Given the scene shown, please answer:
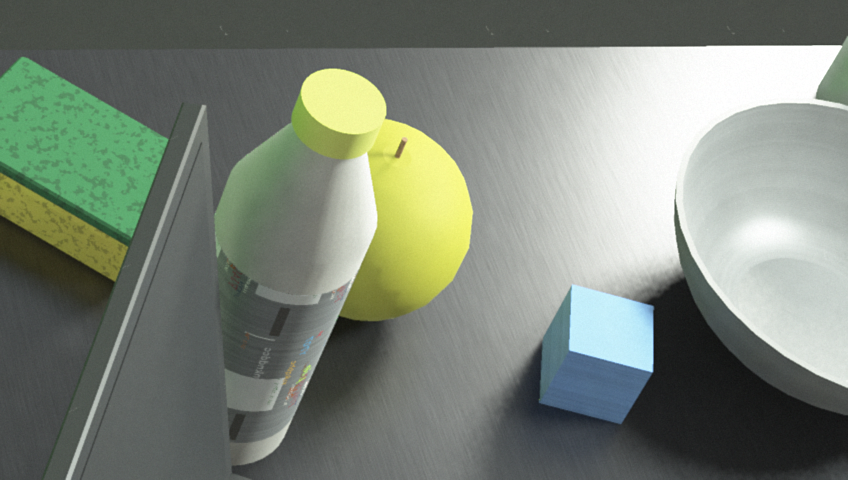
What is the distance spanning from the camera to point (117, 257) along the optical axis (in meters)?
0.961

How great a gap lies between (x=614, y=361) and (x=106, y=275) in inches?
8.16

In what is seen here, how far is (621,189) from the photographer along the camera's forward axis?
43.29 inches

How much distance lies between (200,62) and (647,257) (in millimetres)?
216

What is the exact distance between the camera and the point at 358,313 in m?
0.968

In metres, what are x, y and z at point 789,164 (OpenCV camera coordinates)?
(0.166, -0.034, 1.101)

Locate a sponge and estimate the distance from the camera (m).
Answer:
(72, 166), 0.967 m

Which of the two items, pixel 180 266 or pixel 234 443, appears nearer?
pixel 180 266

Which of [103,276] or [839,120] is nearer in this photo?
[103,276]

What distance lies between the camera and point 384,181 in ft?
3.113

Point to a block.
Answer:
[597,354]

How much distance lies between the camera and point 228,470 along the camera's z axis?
0.909m

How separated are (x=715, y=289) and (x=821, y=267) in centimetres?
12.4

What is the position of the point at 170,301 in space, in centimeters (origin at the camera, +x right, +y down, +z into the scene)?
(-8.0, 2.0, 76.9)

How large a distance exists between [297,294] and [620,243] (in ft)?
0.846

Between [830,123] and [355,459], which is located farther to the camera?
[830,123]

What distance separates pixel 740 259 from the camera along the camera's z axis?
108.6 centimetres

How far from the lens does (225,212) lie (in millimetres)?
853

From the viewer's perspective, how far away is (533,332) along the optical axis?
1.025 metres
